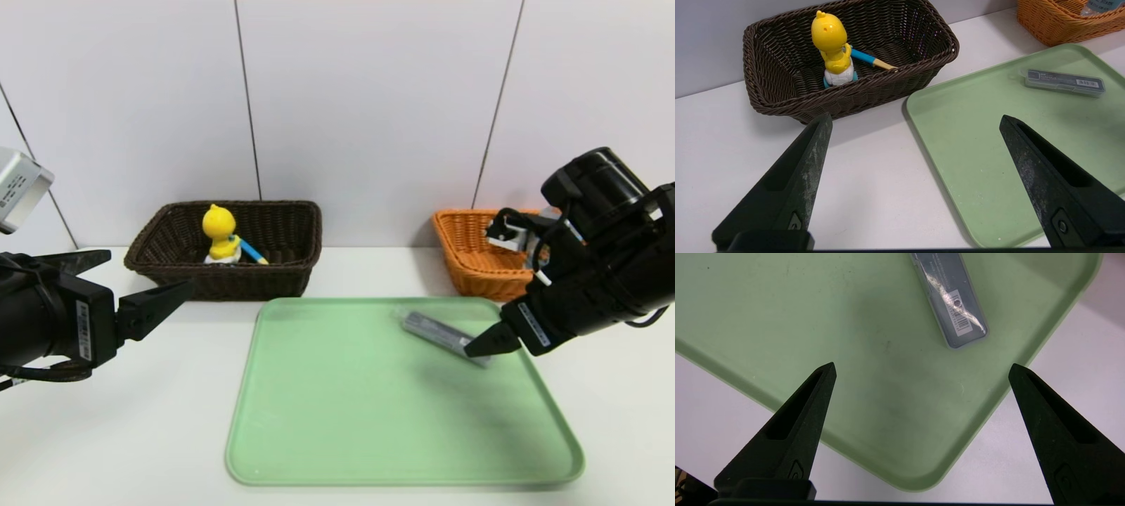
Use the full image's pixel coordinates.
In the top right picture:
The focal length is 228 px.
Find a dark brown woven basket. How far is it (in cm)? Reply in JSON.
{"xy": [850, 102], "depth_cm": 34.6}
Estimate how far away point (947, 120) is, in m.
0.375
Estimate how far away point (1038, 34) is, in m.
0.463
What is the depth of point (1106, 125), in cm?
35.6
